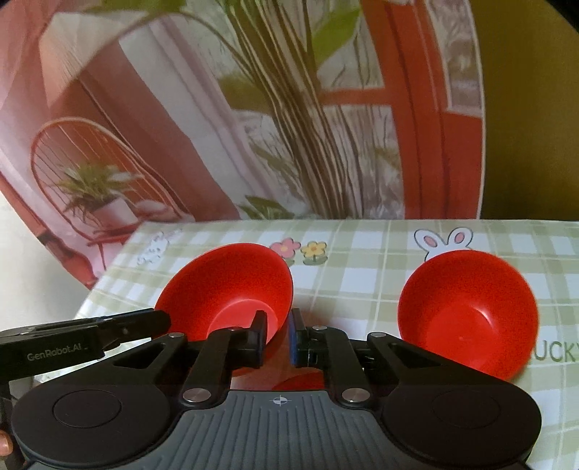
Tell me whether the point at [113, 133] is closer to the camera than the point at [249, 105]. (Y/N) N
Tell me whether the point at [209, 40] is closer to the camera than the point at [408, 303]. (Y/N) N
Tell me whether the point at [158, 103] is closer to the camera than the point at [77, 274]. (Y/N) Y
From where this photo was taken, how far away is the point at [221, 303]? 217 mm
How far is the point at [408, 303] located from the point at [221, 303]? 149 mm
